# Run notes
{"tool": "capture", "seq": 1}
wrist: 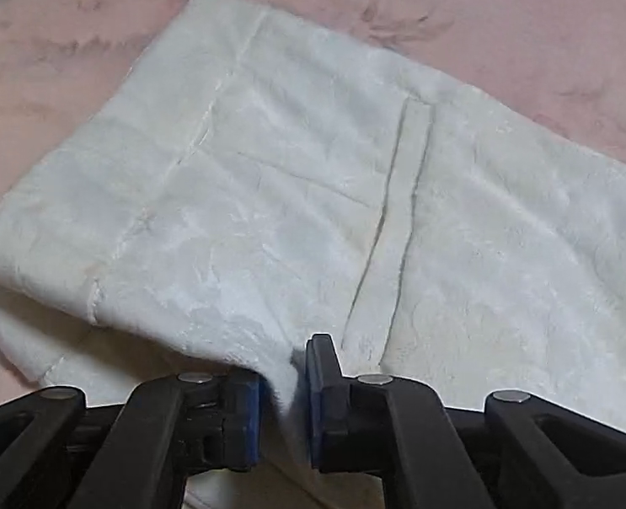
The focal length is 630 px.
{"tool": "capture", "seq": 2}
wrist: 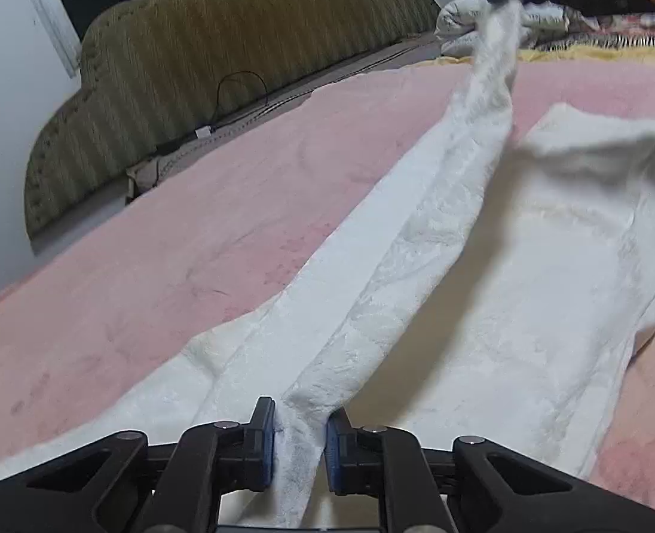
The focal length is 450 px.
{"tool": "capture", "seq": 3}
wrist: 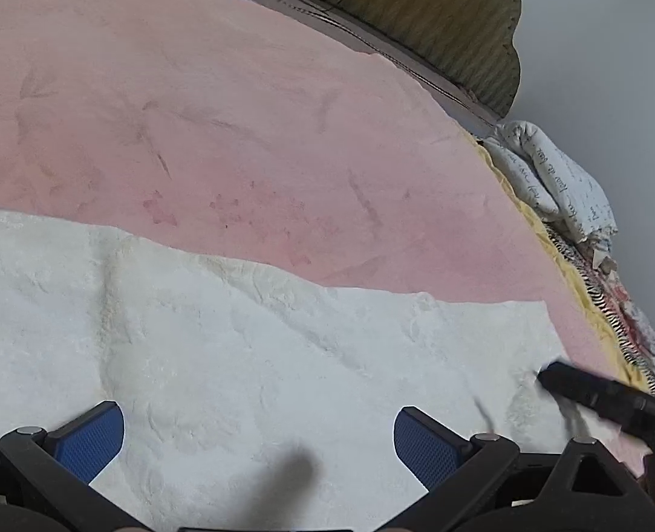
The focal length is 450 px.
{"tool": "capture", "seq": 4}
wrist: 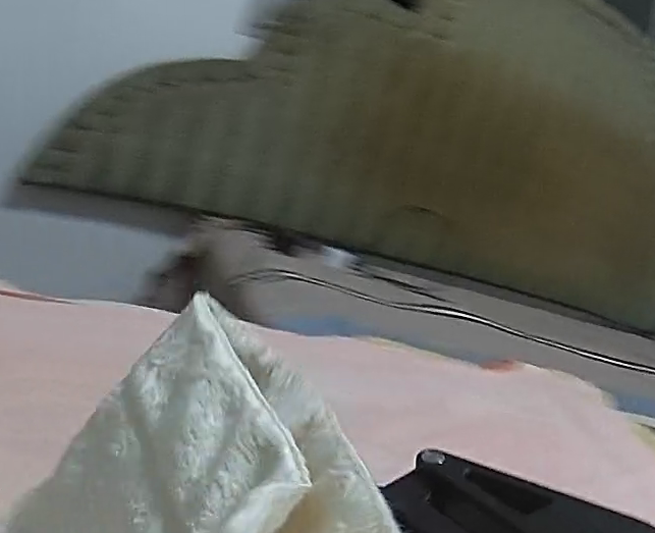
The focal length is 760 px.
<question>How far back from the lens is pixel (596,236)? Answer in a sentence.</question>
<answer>Pixel (596,236) sits about 76.6 inches away.</answer>
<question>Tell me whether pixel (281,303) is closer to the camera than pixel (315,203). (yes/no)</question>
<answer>Yes.</answer>
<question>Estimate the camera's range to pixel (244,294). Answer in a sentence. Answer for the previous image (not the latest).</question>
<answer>Pixel (244,294) sits about 8.2 inches away.</answer>
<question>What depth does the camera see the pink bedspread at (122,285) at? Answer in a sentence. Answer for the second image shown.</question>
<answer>That's 16.3 inches.</answer>
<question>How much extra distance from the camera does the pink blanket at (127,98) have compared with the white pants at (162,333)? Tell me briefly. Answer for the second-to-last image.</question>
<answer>Roughly 3.6 inches.</answer>
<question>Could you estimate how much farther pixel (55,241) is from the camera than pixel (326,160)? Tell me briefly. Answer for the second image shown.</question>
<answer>By about 31.2 inches.</answer>
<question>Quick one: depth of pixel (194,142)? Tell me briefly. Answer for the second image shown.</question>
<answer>Depth: 55.9 inches.</answer>
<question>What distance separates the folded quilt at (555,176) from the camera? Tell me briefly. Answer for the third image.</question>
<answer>Roughly 38.2 inches from the viewpoint.</answer>
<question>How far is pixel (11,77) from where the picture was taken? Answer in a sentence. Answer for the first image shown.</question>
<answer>It's roughly 10.4 inches from the lens.</answer>
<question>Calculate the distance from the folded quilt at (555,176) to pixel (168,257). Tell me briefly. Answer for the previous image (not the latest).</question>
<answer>Approximately 40.4 inches.</answer>
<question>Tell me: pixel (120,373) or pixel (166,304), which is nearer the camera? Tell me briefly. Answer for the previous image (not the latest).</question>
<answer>Going with pixel (120,373).</answer>
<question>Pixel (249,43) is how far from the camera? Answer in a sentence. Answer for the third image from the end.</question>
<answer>It's roughly 59.9 inches from the lens.</answer>
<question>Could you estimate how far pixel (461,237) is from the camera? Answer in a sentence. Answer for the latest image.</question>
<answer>That's 72.0 inches.</answer>
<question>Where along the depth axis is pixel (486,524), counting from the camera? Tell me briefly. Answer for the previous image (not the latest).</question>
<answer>Maybe 2.4 inches.</answer>
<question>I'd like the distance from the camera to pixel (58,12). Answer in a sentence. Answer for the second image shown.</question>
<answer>The camera is 46.4 inches from pixel (58,12).</answer>
